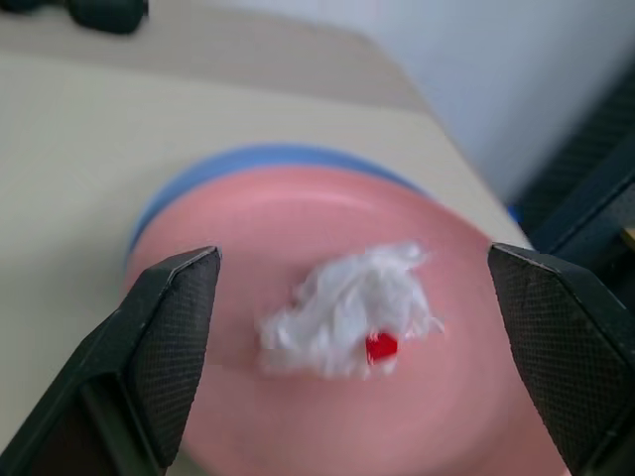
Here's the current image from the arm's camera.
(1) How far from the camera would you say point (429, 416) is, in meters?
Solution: 0.164
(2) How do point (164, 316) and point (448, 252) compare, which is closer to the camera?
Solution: point (164, 316)
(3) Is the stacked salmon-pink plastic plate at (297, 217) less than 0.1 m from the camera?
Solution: No.
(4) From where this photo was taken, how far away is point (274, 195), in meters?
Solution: 0.231
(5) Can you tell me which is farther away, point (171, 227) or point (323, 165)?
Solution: point (323, 165)
